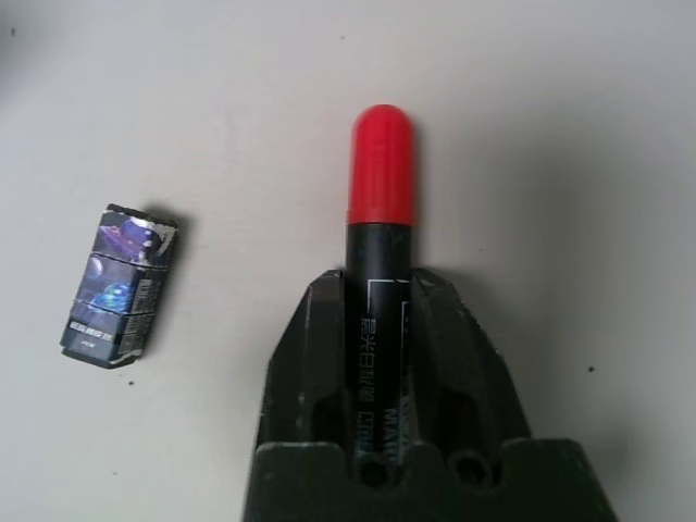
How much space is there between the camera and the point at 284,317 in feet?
0.389

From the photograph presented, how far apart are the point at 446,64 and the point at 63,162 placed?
115 millimetres

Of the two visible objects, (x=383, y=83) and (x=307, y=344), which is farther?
(x=383, y=83)

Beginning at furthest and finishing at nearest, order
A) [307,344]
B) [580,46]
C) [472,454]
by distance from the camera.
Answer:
1. [580,46]
2. [307,344]
3. [472,454]

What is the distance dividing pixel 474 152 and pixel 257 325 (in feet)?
0.248

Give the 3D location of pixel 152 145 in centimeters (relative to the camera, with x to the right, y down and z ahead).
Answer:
(-5.6, -3.4, 12.5)

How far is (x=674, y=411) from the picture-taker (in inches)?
4.22

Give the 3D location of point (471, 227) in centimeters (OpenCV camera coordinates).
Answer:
(3.4, -0.9, 11.4)

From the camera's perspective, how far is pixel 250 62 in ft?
0.402

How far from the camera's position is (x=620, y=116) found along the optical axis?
110 mm

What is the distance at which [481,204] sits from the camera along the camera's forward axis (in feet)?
0.372

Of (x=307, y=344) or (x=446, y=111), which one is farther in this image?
(x=446, y=111)

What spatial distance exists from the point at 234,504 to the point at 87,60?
0.136m

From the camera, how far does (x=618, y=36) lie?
0.363 ft

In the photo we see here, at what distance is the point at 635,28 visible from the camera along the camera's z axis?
11.0 cm

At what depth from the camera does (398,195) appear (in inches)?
4.28

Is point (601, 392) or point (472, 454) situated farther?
point (601, 392)

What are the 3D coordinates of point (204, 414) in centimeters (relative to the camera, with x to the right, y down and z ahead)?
(-3.8, 4.3, 11.7)

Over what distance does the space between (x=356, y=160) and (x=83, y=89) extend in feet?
0.286

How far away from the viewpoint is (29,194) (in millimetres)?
128

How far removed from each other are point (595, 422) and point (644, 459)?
0.048 ft

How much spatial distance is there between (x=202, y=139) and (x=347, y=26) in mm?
52

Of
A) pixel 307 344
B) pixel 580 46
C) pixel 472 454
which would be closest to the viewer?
pixel 472 454
